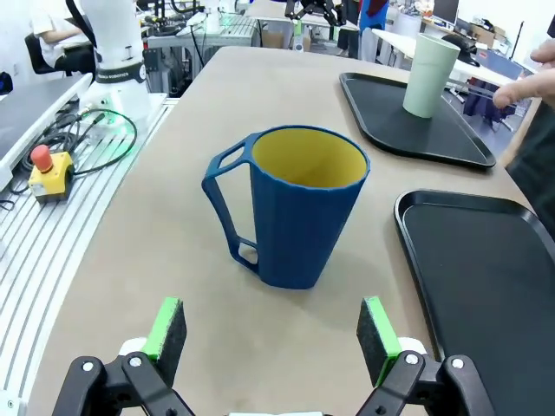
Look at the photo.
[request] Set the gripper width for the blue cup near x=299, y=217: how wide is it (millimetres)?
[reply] ~100 mm
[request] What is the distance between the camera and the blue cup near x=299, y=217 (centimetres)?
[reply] ~18.7 cm
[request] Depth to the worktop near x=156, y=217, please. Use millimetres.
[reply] ~305 mm
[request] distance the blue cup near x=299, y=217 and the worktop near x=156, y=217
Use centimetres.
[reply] ~18.1 cm
